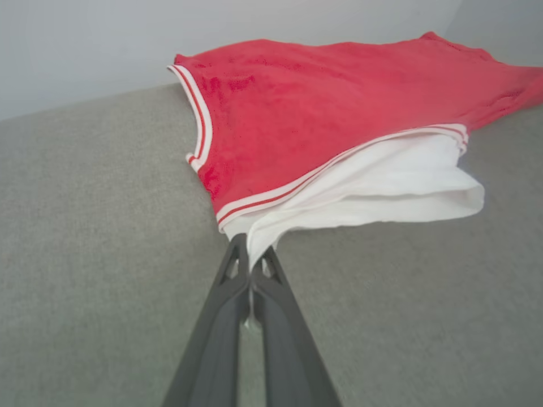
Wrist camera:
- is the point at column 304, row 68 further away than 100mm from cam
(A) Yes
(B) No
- A
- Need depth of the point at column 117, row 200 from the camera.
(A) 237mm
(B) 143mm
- A
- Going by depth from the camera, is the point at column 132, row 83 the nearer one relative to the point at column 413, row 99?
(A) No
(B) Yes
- A
